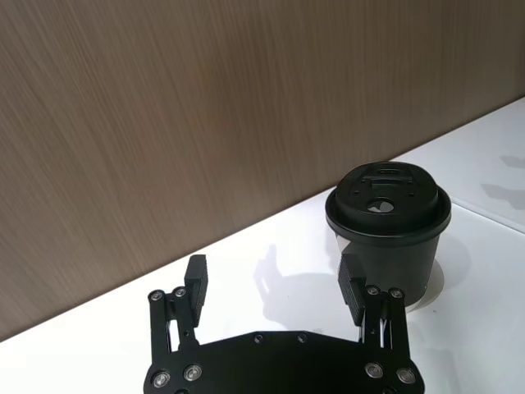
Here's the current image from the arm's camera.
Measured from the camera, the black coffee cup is 20.2 centimetres away.
